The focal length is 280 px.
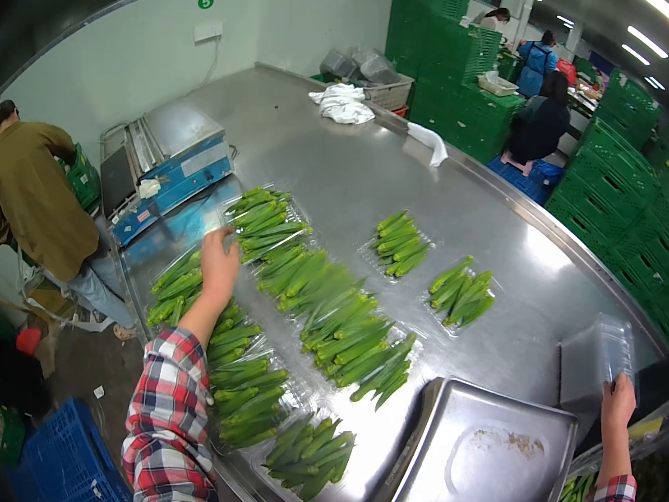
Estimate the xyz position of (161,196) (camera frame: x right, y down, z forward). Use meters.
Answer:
(-0.477, -0.149, 0.644)

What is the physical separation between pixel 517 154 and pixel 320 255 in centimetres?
207.9

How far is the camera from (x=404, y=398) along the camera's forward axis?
474 mm

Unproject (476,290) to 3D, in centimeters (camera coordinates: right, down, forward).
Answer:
(31.8, 9.0, 56.4)

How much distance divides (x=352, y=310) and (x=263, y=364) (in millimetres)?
186

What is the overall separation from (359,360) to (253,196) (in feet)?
1.60

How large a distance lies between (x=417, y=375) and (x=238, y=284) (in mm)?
426

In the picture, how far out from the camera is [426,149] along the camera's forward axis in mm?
920

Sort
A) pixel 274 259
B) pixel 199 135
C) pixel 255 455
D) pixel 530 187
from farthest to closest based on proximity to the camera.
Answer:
pixel 530 187, pixel 199 135, pixel 274 259, pixel 255 455

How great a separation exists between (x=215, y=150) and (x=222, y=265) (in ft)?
1.49

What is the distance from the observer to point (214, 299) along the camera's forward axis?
37.2cm

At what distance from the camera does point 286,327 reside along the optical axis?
52.4cm

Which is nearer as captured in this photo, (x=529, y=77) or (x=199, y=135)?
(x=199, y=135)

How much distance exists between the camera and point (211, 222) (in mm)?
716

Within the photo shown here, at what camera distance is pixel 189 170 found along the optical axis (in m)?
0.67

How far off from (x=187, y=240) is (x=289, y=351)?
431mm

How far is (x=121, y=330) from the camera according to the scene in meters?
1.15

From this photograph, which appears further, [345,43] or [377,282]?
[345,43]

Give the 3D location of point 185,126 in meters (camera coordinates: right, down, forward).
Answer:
(-0.452, -0.370, 0.685)

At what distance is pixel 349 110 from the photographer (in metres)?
0.95

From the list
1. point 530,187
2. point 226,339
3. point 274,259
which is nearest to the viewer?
point 226,339

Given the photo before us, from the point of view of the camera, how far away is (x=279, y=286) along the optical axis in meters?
0.53

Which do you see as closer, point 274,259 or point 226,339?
point 226,339
